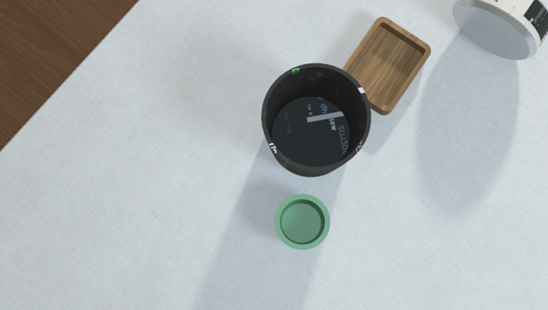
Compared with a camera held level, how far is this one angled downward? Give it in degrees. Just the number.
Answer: 82
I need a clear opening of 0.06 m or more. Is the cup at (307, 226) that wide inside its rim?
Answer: no
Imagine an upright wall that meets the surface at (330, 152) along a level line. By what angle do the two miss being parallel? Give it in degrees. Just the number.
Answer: 90
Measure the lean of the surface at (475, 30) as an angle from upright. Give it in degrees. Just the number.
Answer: 0
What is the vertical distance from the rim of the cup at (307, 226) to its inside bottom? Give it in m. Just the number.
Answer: 0.03
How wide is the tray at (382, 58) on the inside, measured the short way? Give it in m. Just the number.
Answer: 0.05
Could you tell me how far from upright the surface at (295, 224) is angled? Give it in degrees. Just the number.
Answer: 90
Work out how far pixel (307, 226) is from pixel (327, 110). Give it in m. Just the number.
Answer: 0.11
